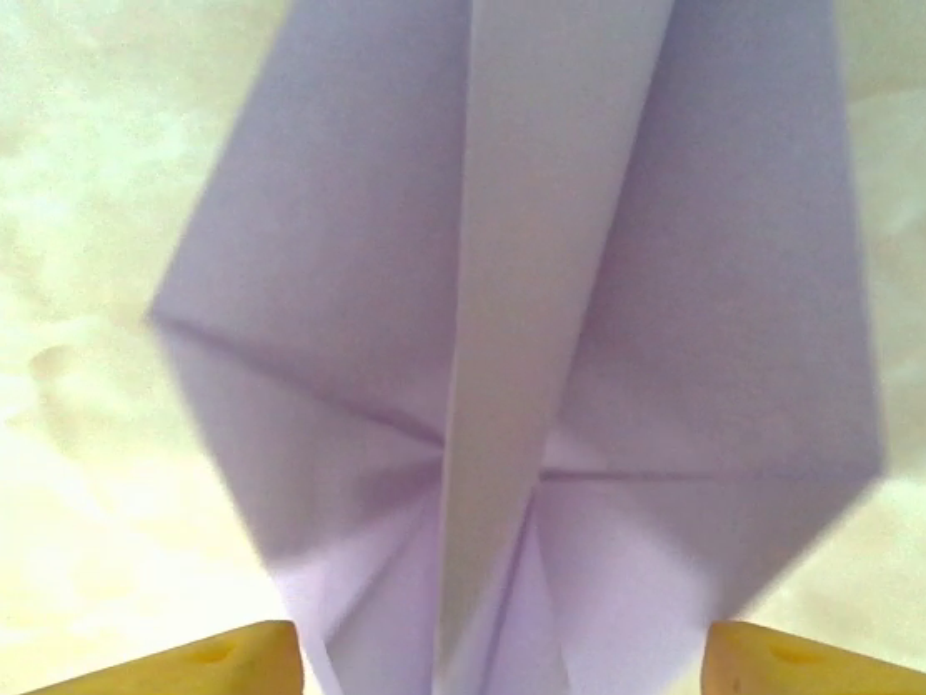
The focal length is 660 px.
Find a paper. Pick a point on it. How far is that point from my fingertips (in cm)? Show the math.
Where the fingertips would meet: pixel (504, 654), depth: about 9.3 cm
Paper: pixel (512, 309), depth: about 11.2 cm
Ahead = object depth - fingertip depth = 11.2 - 9.3 = 1.9 cm
Right of the fingertips: about 0.1 cm
Down from the fingertips: about -5.2 cm
Total distance = sqrt(ahead^2 + right^2 + down^2) = sqrt(1.9^2 + 0.1^2 + (-5.2)^2) = 5.5 cm
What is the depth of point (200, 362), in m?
0.116
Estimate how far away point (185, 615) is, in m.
0.130
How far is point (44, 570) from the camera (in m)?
0.129
